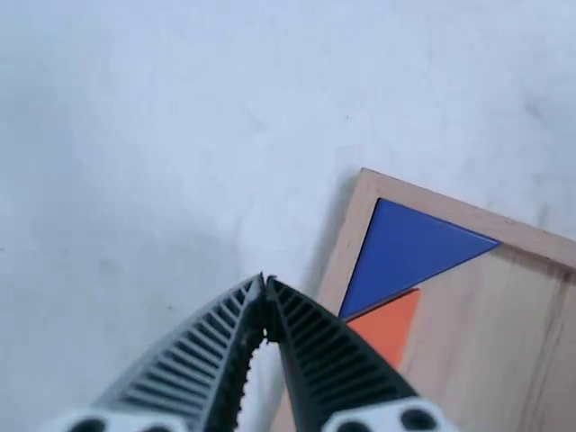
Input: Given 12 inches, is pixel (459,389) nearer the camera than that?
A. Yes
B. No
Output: A. Yes
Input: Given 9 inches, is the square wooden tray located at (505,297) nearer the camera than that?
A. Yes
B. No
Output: A. Yes
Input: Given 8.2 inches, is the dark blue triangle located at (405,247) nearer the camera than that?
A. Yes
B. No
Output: A. Yes
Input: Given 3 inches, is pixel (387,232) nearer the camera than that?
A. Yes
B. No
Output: B. No
